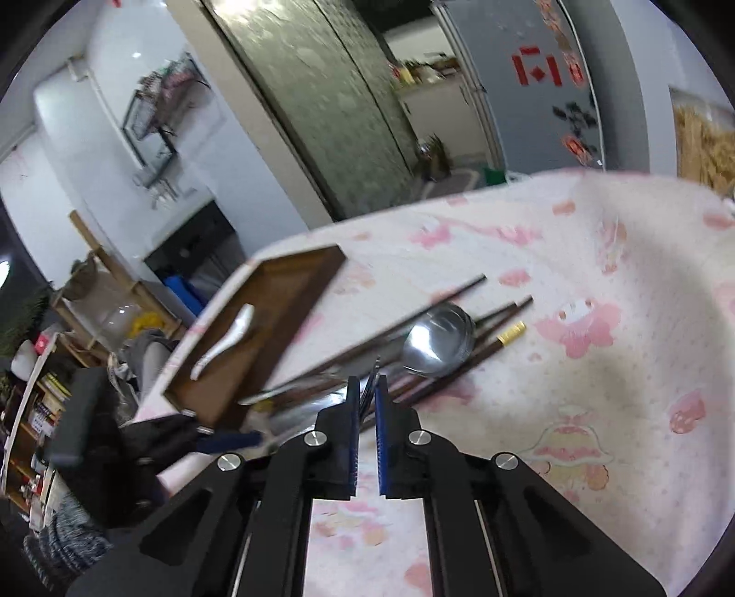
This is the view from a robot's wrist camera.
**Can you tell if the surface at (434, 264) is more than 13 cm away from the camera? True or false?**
True.

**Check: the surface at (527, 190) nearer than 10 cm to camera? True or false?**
False.

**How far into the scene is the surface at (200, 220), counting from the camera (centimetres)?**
Approx. 100.3 cm.

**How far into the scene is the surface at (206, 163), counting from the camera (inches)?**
Approx. 34.3 in.

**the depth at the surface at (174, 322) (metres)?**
Approx. 1.197 m.

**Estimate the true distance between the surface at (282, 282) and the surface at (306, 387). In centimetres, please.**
Approx. 20.3 cm.

